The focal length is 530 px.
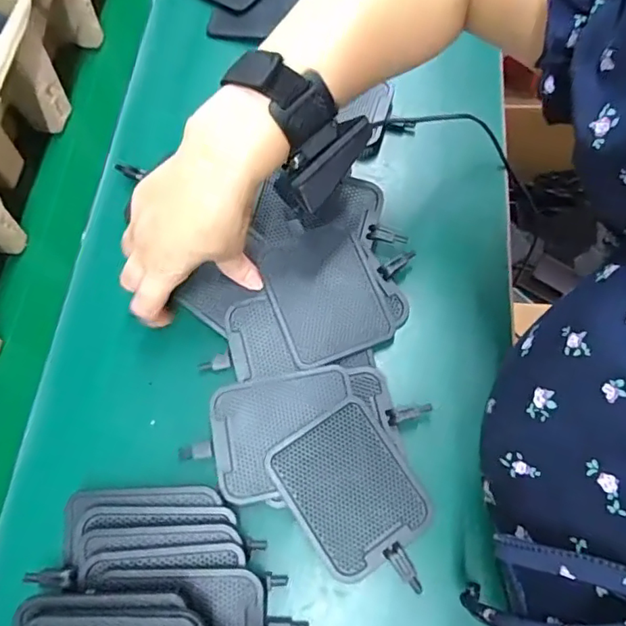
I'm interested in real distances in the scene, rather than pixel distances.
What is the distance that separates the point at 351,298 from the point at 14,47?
0.310m

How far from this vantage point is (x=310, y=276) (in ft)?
1.332

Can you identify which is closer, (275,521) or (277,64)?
(277,64)

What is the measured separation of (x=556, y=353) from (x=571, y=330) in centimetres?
1.2

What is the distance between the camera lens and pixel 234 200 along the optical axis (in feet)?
1.053

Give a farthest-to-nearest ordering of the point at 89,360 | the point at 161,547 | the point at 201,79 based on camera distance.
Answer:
the point at 201,79, the point at 89,360, the point at 161,547

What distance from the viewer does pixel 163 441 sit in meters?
0.379

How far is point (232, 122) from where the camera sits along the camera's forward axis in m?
0.300

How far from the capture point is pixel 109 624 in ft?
0.990

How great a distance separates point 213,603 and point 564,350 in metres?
0.250

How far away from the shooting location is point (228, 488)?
35.7cm

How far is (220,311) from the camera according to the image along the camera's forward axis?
0.400m

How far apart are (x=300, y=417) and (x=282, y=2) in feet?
1.344

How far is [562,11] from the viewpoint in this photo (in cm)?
23.1

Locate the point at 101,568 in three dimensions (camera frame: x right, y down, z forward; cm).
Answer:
(-12.6, 15.4, 32.7)

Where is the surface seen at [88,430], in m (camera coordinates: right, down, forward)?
(-0.160, 0.084, 0.391)

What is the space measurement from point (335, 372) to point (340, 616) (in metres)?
0.156

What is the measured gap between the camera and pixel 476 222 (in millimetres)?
467

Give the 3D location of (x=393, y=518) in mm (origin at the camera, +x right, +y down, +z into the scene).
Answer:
(54, 137, 351)

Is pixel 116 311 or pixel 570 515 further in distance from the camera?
pixel 116 311

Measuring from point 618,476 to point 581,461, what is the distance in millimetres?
14

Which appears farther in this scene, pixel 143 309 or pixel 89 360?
pixel 89 360

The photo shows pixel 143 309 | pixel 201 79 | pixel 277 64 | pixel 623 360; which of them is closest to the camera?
pixel 623 360
